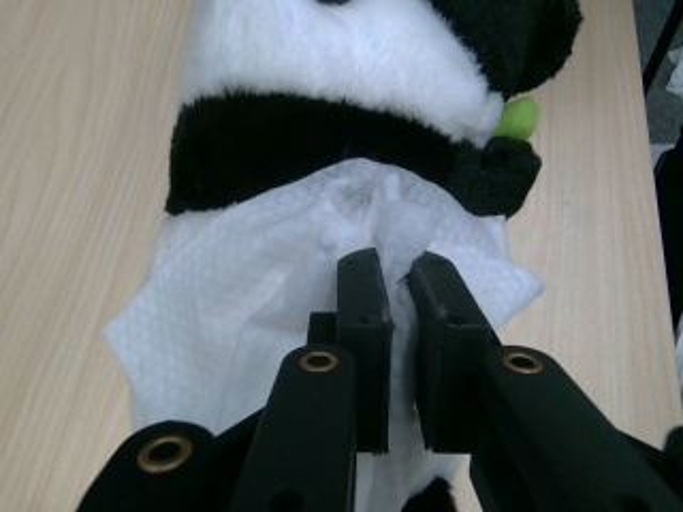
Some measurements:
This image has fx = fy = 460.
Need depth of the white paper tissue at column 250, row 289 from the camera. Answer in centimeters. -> 11.2 centimeters
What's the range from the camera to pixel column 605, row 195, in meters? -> 0.245 meters
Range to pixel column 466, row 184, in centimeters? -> 14.0 centimeters
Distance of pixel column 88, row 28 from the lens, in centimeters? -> 33.4 centimeters
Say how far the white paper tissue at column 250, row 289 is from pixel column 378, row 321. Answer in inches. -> 1.8 inches
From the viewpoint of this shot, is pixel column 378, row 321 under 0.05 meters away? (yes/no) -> No
